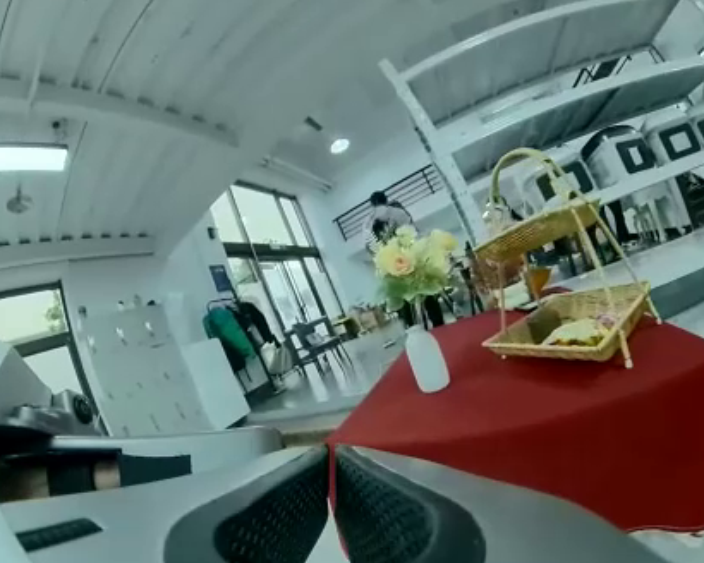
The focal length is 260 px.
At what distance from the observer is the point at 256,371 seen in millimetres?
3181

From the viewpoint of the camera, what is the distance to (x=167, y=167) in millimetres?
2024

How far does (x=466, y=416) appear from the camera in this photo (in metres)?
0.315

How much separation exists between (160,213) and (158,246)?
0.574 meters

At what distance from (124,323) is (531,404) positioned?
2.945 meters

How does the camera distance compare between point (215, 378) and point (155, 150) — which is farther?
point (215, 378)

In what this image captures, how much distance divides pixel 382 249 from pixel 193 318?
3343mm

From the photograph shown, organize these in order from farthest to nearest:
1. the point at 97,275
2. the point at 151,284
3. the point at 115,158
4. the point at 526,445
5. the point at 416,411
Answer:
the point at 151,284 → the point at 97,275 → the point at 115,158 → the point at 416,411 → the point at 526,445

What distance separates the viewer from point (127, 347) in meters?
1.896

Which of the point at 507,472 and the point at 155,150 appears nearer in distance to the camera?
the point at 507,472

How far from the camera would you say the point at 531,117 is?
0.882 meters

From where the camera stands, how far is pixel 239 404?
8.614ft

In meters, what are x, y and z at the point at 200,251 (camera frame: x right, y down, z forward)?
(-2.249, -0.504, 3.551)

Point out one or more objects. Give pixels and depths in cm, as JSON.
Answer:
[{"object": "vase", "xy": [424, 361], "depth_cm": 45.1}]

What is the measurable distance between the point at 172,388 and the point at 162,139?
7.457ft

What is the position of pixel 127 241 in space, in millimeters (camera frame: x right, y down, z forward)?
(-2684, -587, 2554)

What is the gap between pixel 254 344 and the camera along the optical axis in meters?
3.280

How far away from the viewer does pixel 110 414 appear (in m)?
1.509
